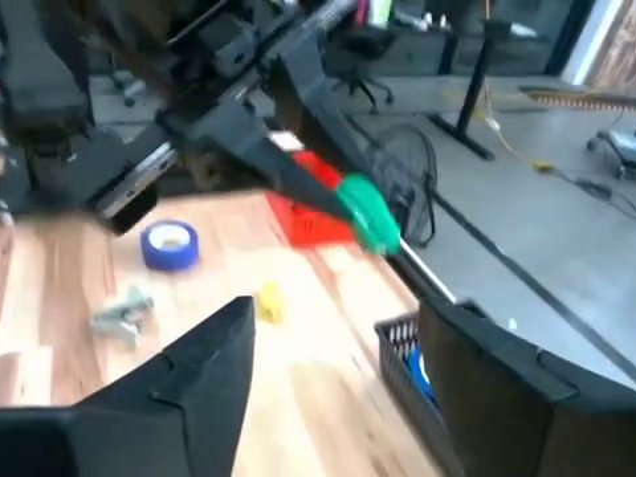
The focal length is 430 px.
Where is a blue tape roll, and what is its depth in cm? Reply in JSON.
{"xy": [168, 237], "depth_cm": 47.9}
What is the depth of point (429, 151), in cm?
182.4
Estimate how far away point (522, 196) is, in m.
2.64
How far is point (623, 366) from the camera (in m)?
1.60
